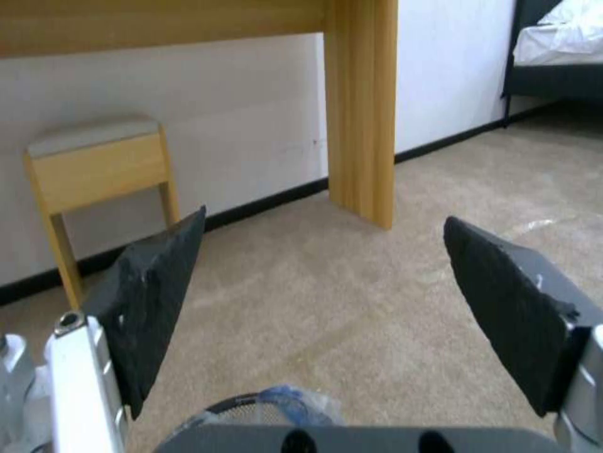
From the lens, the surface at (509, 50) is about 2.16m away.
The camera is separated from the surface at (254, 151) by 1.39m.
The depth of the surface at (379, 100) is 1.11m.
